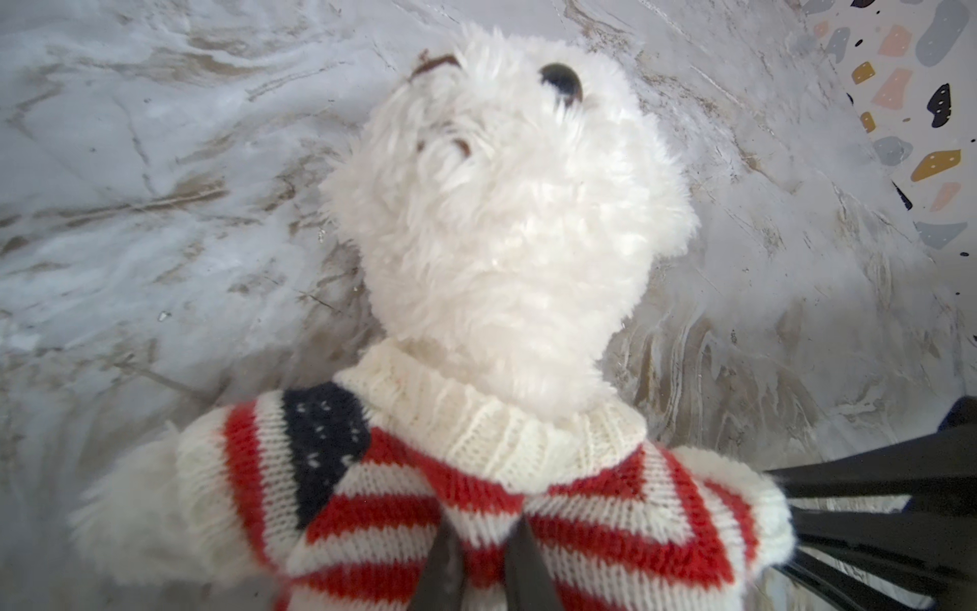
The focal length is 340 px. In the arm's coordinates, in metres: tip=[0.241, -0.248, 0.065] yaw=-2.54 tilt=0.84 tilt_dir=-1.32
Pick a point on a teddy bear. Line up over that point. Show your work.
Teddy bear: at (507, 194)
Spot straight below the gripper: (429, 492)
Offset right in the picture: about -0.006 m (measured parallel to the ground, though from here the point appears right of the landing spot)
Offset up in the picture: about 0.073 m
Picture right, in the arm's axes = (cos(yaw), sin(yaw)) = (cos(-2.54), sin(-2.54)) = (-0.824, -0.566)
Picture up, in the arm's axes = (-sin(yaw), cos(yaw)) = (0.566, -0.824)
Move = offset right * picture right + offset up * picture up = -0.006 * (-0.824, -0.566) + 0.073 * (0.566, -0.824) = (0.046, -0.057) m
New position = tip + move = (0.241, -0.248) + (0.046, -0.057) = (0.287, -0.305) m
Length of the move = sqrt(0.046^2 + (-0.057)^2) = 0.073 m
Lined up already (within 0.02 m)? 0.073 >= 0.02, so no
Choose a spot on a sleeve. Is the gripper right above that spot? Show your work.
Sleeve: at (266, 454)
Spot straight below the gripper: (429, 492)
Offset right in the picture: about -0.054 m
Offset up in the picture: about 0.017 m
Picture right, in the arm's axes = (cos(yaw), sin(yaw)) = (cos(-2.54), sin(-2.54)) = (-0.824, -0.566)
Picture up, in the arm's axes = (-sin(yaw), cos(yaw)) = (0.566, -0.824)
Move = offset right * picture right + offset up * picture up = -0.054 * (-0.824, -0.566) + 0.017 * (0.566, -0.824) = (0.054, 0.017) m
New position = tip + move = (0.241, -0.248) + (0.054, 0.017) = (0.295, -0.231) m
Length of the move = sqrt(0.054^2 + 0.017^2) = 0.057 m
Lined up (within 0.02 m)? 0.057 >= 0.02, so no
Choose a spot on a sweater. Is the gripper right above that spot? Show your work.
Sweater: at (323, 476)
Spot straight below the gripper: (429, 492)
Offset right in the picture: about -0.041 m
Offset up in the picture: about 0.011 m
Picture right, in the arm's axes = (cos(yaw), sin(yaw)) = (cos(-2.54), sin(-2.54)) = (-0.824, -0.566)
Picture up, in the arm's axes = (-sin(yaw), cos(yaw)) = (0.566, -0.824)
Move = offset right * picture right + offset up * picture up = -0.041 * (-0.824, -0.566) + 0.011 * (0.566, -0.824) = (0.040, 0.014) m
New position = tip + move = (0.241, -0.248) + (0.040, 0.014) = (0.281, -0.234) m
Length of the move = sqrt(0.040^2 + 0.014^2) = 0.042 m
Lined up (within 0.02 m)? 0.042 >= 0.02, so no
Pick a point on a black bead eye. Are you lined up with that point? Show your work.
Black bead eye: at (557, 75)
Spot straight below the gripper: (429, 492)
Offset right in the picture: about 0.008 m
Offset up in the picture: about 0.109 m
Picture right, in the arm's axes = (cos(yaw), sin(yaw)) = (cos(-2.54), sin(-2.54)) = (-0.824, -0.566)
Picture up, in the arm's axes = (-sin(yaw), cos(yaw)) = (0.566, -0.824)
Move = offset right * picture right + offset up * picture up = 0.008 * (-0.824, -0.566) + 0.109 * (0.566, -0.824) = (0.055, -0.094) m
New position = tip + move = (0.241, -0.248) + (0.055, -0.094) = (0.296, -0.342) m
Length of the move = sqrt(0.055^2 + (-0.094)^2) = 0.109 m
Lined up (within 0.02 m)? 0.109 >= 0.02, so no
